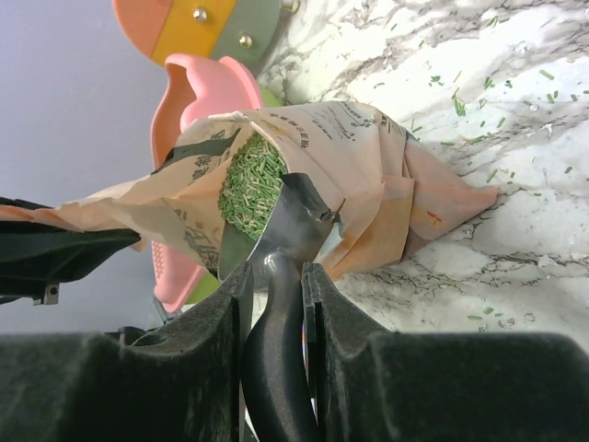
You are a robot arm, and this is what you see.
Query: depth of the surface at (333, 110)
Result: approx. 0.251 m
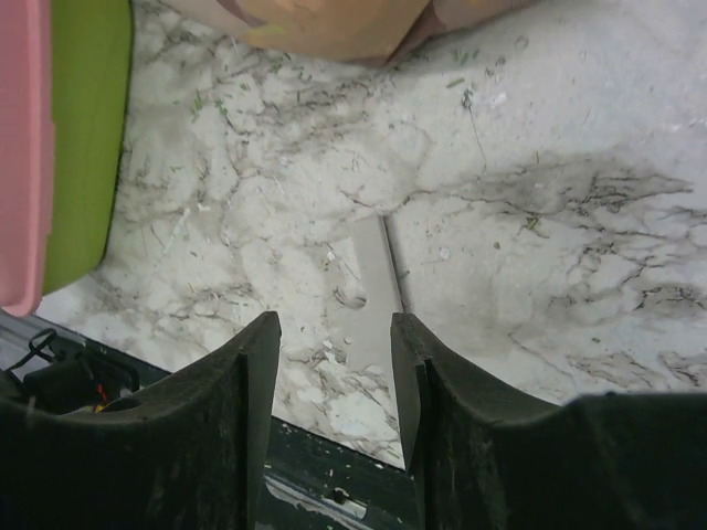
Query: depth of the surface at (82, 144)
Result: approx. 0.351 m
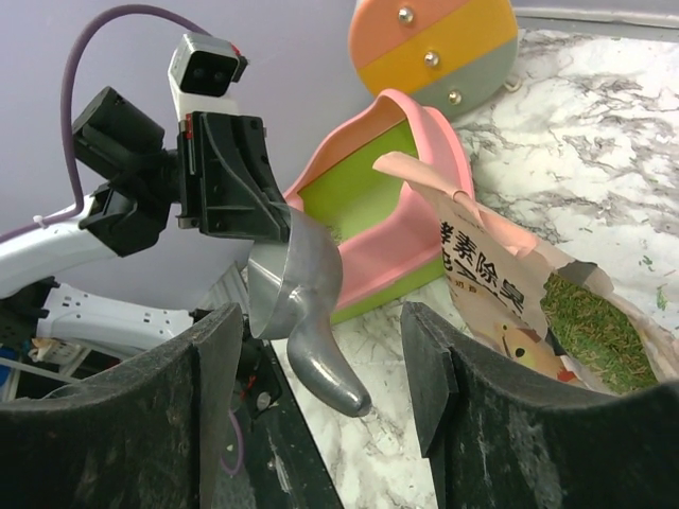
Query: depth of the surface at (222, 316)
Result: approx. 0.125 m
